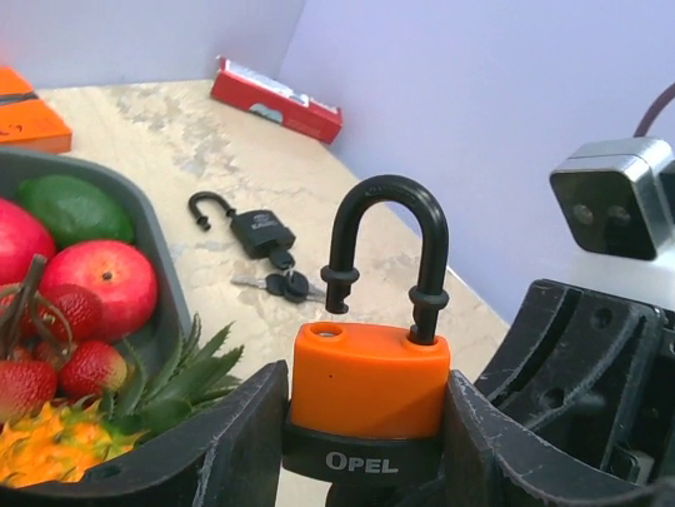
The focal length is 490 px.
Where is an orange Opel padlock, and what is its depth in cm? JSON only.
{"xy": [368, 381], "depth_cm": 12.6}
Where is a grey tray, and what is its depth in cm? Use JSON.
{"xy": [6, 165], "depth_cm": 38.0}
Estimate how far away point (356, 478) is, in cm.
13.2
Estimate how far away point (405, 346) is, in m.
0.13
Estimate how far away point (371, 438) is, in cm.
13.1
